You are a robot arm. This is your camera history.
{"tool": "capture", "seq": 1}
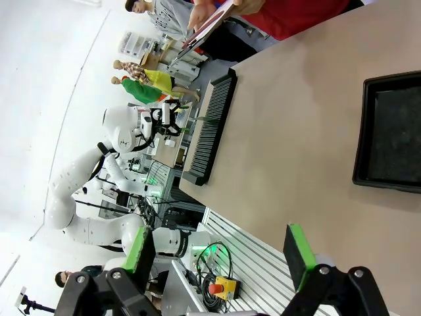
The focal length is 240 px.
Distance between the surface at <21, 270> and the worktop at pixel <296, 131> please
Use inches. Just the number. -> 168.9
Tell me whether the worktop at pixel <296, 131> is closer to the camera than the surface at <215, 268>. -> yes
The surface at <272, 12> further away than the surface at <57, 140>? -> no
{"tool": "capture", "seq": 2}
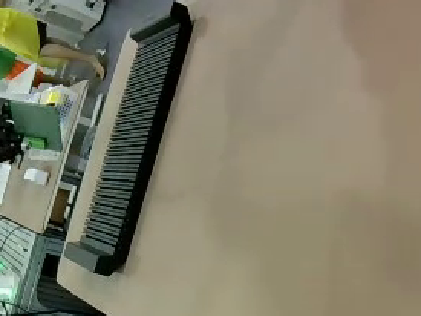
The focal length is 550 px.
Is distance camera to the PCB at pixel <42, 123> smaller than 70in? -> yes
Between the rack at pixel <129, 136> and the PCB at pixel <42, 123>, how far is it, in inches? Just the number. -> 6.4
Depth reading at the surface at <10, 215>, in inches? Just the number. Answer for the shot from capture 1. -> 152.2
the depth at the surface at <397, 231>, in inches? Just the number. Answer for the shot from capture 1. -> 10.5
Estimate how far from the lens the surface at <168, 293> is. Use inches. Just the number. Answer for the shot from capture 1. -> 46.4
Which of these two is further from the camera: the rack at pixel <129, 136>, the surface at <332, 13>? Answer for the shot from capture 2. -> rack at pixel <129, 136>
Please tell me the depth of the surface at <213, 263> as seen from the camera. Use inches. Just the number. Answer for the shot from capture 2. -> 26.6
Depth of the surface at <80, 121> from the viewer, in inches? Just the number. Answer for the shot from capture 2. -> 79.3
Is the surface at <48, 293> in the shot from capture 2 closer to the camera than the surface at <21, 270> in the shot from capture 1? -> yes
